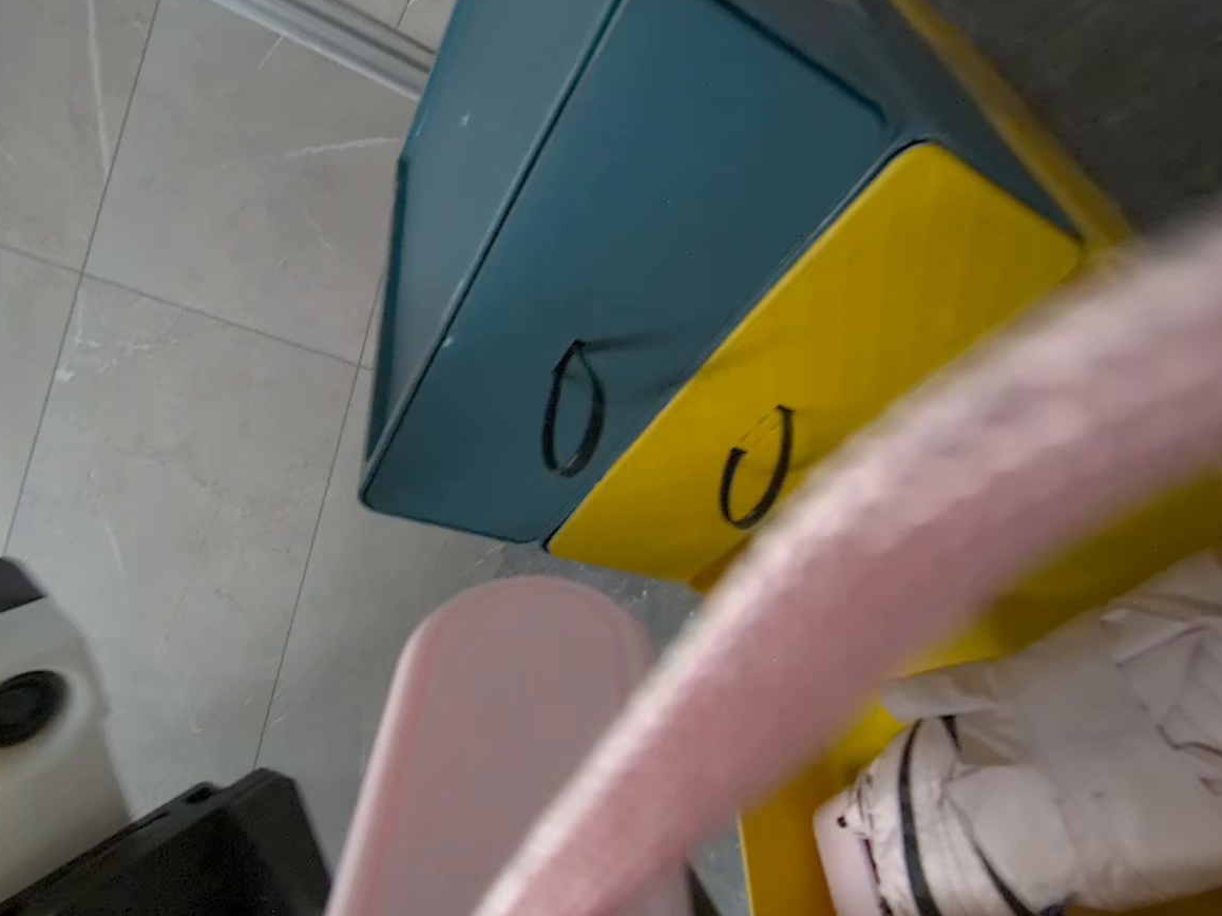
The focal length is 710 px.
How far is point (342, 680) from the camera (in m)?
0.72
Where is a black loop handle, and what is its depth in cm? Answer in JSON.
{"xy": [572, 471], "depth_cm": 23.4}
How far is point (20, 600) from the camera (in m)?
0.17
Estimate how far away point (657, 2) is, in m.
0.14
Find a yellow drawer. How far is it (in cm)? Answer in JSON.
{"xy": [931, 260], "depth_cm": 18.7}
